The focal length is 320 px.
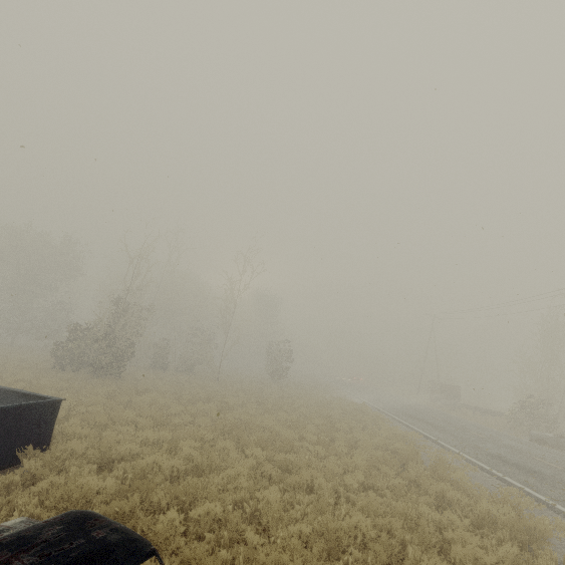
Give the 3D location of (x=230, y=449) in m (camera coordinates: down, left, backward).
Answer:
(5.23, 1.62, -9.72)

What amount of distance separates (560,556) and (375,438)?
6996 millimetres

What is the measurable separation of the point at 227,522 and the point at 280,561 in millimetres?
1500

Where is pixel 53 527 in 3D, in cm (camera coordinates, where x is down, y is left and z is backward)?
(263, 244, -326)

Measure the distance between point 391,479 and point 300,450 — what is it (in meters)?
3.22

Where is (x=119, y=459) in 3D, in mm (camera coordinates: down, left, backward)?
(4849, 4423, -8448)

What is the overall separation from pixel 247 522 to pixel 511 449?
15459 millimetres

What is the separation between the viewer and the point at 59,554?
286cm

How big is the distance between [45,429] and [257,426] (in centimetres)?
717

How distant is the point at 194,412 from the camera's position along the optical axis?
14.2 meters

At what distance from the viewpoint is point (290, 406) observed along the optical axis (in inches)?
744

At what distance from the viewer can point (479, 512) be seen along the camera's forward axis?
708cm

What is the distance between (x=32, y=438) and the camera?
788cm

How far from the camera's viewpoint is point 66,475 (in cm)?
695

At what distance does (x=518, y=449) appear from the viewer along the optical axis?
15.8 metres

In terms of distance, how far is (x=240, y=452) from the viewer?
10.1 metres

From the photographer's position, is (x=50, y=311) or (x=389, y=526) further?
(x=50, y=311)

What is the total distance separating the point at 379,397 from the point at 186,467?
1137 inches

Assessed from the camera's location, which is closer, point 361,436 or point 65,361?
point 361,436

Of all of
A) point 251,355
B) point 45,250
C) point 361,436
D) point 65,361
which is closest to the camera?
point 361,436

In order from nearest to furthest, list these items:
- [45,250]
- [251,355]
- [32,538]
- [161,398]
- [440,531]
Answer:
[32,538]
[440,531]
[161,398]
[45,250]
[251,355]

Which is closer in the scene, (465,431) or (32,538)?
(32,538)
